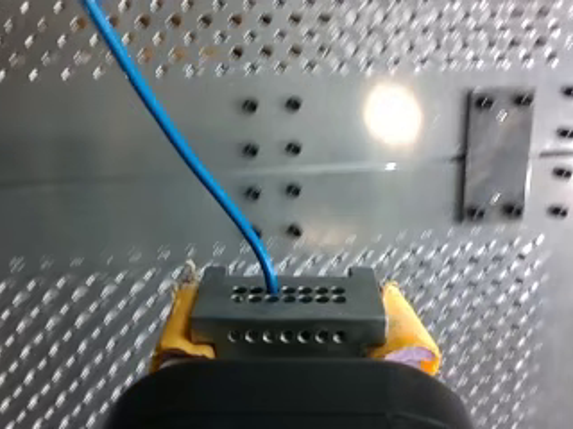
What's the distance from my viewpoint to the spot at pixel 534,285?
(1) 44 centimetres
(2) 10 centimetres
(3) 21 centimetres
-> (1)
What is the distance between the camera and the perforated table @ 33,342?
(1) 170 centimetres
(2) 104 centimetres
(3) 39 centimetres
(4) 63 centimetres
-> (3)
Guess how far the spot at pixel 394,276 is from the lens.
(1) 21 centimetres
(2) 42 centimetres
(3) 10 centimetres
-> (2)
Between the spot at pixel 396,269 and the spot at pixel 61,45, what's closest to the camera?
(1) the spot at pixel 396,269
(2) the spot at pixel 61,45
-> (2)
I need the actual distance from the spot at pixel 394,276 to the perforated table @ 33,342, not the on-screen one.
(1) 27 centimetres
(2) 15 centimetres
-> (1)
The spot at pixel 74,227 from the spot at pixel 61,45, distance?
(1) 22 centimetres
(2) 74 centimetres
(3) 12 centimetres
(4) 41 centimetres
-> (3)
